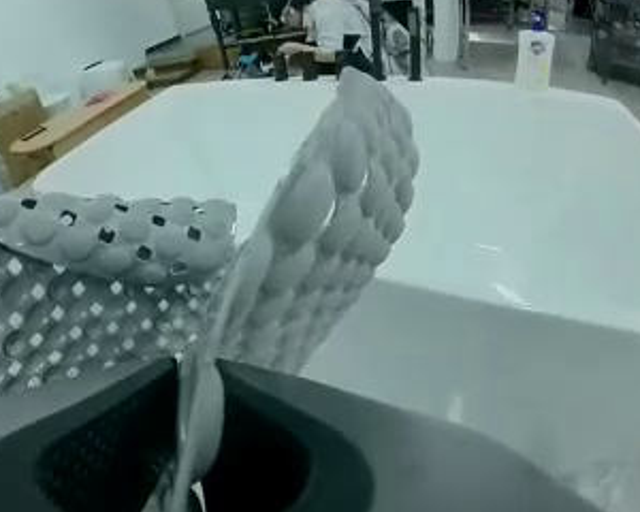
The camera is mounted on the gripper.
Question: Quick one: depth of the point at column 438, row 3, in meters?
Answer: 2.374

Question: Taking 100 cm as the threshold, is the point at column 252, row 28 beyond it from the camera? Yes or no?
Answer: yes

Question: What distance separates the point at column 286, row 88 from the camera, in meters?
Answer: 0.907

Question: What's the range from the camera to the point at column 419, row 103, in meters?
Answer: 0.787

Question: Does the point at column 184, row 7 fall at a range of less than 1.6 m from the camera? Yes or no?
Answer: no

